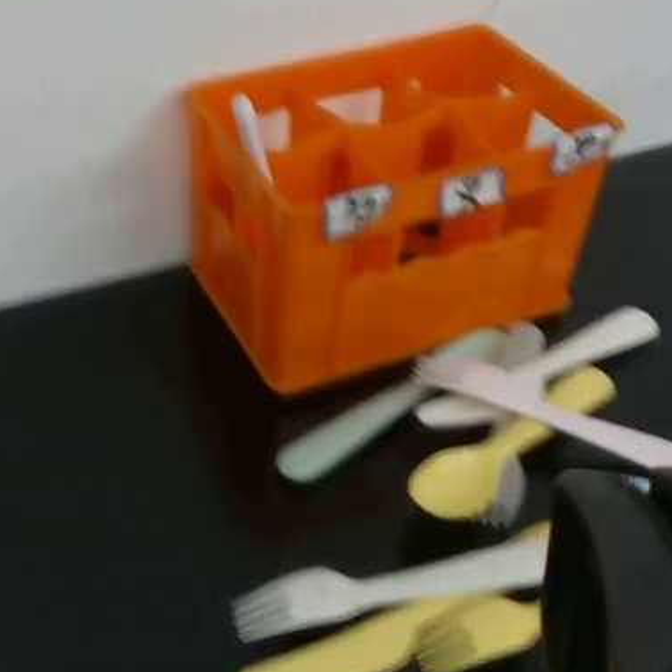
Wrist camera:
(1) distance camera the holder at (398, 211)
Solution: About 52 centimeters
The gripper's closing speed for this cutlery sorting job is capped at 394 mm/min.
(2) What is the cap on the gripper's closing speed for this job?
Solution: The closing speed is capped at 394 mm/min.
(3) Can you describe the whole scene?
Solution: An orange crate with several compartments and small white labels on its front sits on a black surface against a pale wall. Forks, spoons and other utensils in white, yellow, pink and pale green are spread in front of it, and one white utensil stands inside the crate. A dark part of what is probably the gripper shows at the lower right, near a pink fork.
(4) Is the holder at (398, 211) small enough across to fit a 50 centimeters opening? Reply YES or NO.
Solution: YES
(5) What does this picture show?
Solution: An orange crate-like holder with labelled compartments stands on a black surface beside a scattering of pastel and pale-coloured cutlery.
